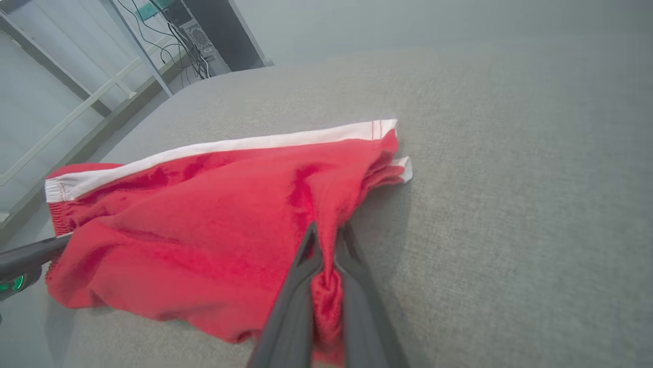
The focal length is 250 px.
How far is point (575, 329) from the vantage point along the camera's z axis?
0.317ft

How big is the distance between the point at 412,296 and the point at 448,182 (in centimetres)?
7.7

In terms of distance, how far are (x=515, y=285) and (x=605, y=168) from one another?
8.6 cm

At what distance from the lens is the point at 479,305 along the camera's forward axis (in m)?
0.115

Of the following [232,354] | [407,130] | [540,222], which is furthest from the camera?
[407,130]

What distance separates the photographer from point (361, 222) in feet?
0.553

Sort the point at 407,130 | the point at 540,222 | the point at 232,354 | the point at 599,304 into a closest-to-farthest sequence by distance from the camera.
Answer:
the point at 599,304, the point at 540,222, the point at 232,354, the point at 407,130

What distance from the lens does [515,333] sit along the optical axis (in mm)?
104

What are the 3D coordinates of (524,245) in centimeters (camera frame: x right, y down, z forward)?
(9.9, 1.9, 12.2)

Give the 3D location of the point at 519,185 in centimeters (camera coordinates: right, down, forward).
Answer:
(11.1, -1.1, 14.1)

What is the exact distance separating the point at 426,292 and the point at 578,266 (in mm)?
67

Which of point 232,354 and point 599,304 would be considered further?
point 232,354

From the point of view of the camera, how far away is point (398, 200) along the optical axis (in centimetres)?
16.7

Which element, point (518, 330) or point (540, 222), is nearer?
point (518, 330)

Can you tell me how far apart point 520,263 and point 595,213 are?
0.045 metres

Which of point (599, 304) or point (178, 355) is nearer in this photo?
point (599, 304)

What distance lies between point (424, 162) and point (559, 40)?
17.7 cm

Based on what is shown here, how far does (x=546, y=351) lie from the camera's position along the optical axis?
97mm

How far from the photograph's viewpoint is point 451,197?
0.154 metres

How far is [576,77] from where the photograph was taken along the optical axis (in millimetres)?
176

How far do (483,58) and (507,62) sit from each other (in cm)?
2.2

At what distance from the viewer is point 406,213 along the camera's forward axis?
0.159m

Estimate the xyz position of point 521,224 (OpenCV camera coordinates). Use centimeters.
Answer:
(10.2, 1.0, 12.8)
